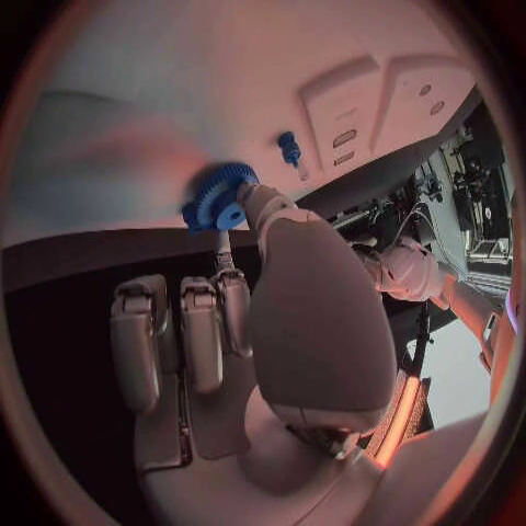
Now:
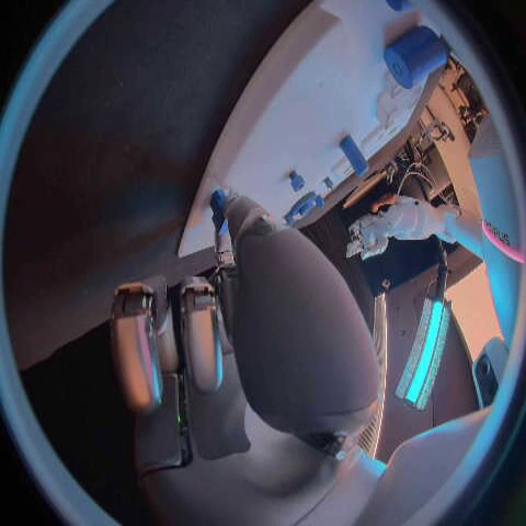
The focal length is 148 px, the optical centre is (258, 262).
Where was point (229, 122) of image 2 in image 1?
out of view
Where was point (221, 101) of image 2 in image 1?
out of view
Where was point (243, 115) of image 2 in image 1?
out of view
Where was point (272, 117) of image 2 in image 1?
out of view
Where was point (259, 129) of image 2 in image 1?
out of view
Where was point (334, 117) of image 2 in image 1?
out of view
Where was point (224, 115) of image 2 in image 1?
out of view
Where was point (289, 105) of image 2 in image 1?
out of view
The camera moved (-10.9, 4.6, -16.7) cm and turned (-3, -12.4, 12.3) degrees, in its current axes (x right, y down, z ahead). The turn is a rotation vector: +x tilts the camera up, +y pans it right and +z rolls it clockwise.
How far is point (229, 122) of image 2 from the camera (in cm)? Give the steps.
In image 1: out of view, so can't triangulate
Depth by eye ≈ 7.2 cm
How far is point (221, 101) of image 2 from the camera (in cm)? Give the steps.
In image 1: out of view, so can't triangulate
Depth by eye ≈ 6.2 cm
